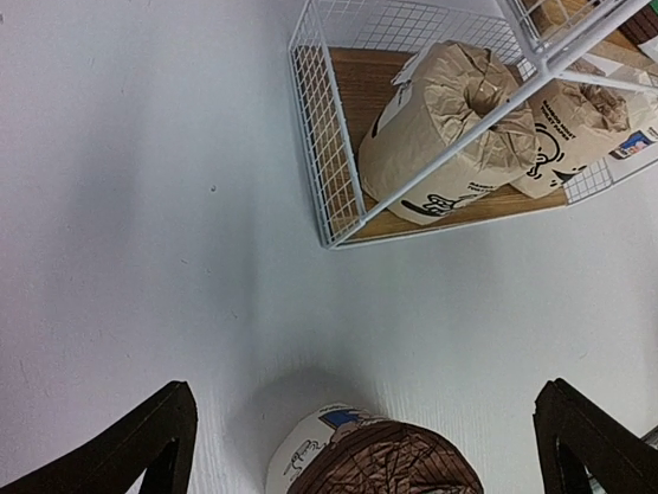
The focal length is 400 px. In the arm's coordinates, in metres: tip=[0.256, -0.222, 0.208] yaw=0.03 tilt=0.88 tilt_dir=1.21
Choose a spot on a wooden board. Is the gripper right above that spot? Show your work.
Wooden board: pixel (363, 72)
Going straight down, the gripper lands at: (249, 363)
Error right in the picture ≈ 0.083 m
Error up in the picture ≈ 0.268 m
Picture right, in the arm's axes = (cos(yaw), sin(yaw)) = (cos(0.03), sin(0.03)) = (1.000, 0.030)
Picture up, in the arm's axes = (-sin(yaw), cos(yaw)) = (-0.030, 1.000)
Move = error right × picture right + error up × picture up = 0.083 × (1.000, 0.030) + 0.268 × (-0.030, 1.000) = (0.075, 0.270) m
New position = tip + move = (0.256, -0.222) + (0.075, 0.270) = (0.331, 0.048) m
Length of the move = √(0.075² + 0.270²) = 0.280 m
Lined up (within 0.02 m)? 0.280 ≥ 0.02, so no
